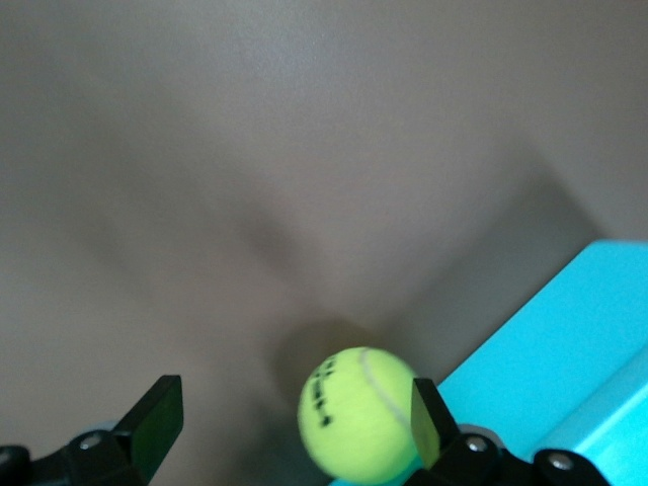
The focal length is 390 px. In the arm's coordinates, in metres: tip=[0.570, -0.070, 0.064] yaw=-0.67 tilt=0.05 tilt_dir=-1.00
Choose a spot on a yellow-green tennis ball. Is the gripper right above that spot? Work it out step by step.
Yellow-green tennis ball: at (356, 395)
Going straight down, the gripper lands at: (301, 333)
Error right in the picture ≈ 0.024 m
Error up in the picture ≈ -0.006 m
Picture right, in the arm's axes = (cos(yaw), sin(yaw)) = (cos(-0.67), sin(-0.67)) = (0.784, -0.621)
Picture up, in the arm's axes = (-sin(yaw), cos(yaw)) = (0.621, 0.784)
Move = error right · picture right + error up · picture up = 0.024 · (0.784, -0.621) + (-0.006) · (0.621, 0.784) = (0.015, -0.020) m
New position = tip + move = (0.570, -0.070) + (0.015, -0.020) = (0.585, -0.090) m
Length of the move = √(0.015² + (-0.020)²) = 0.025 m
Lined up (within 0.02 m)? 0.025 ≥ 0.02, so no
